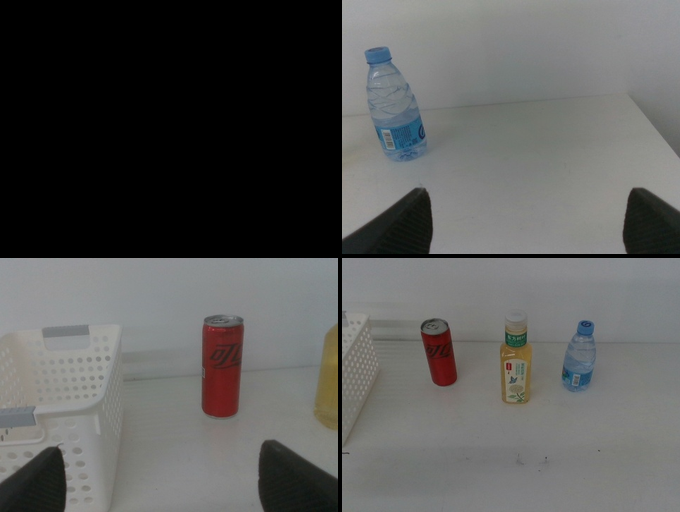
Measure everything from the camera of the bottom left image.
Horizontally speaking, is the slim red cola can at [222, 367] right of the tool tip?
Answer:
yes
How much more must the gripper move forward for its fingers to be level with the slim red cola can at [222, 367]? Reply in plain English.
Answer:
Moving straight along its axis, the tool tip reaches the level of the slim red cola can at [222, 367] after 314 mm.
